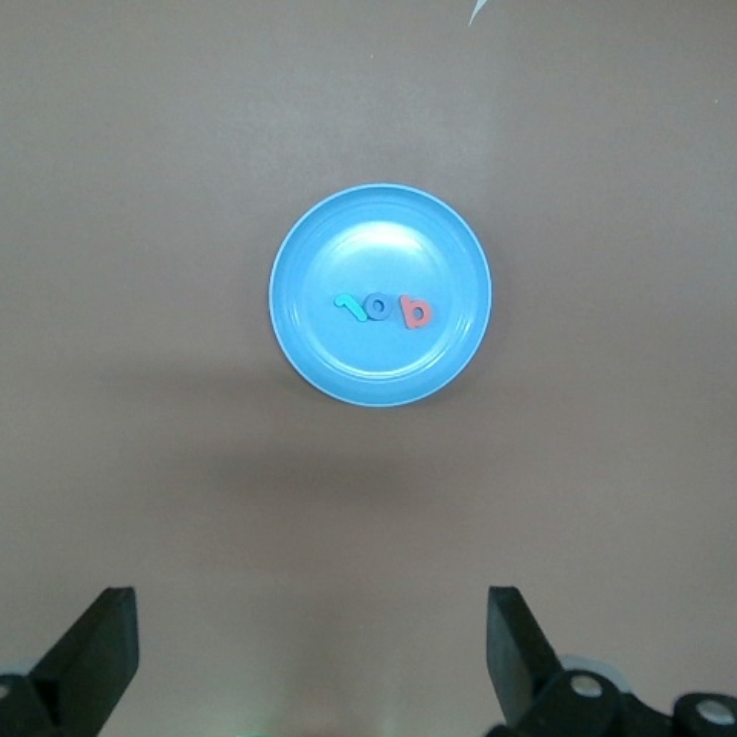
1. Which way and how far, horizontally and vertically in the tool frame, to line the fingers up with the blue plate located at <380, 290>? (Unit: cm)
Shift 3.5 centimetres to the right and 10.5 centimetres up.
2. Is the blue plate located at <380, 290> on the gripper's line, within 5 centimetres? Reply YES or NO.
NO
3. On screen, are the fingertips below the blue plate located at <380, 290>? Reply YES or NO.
YES.
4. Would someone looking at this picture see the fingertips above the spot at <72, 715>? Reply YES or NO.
YES.
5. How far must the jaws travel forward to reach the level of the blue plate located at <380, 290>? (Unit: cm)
39.3 centimetres more.
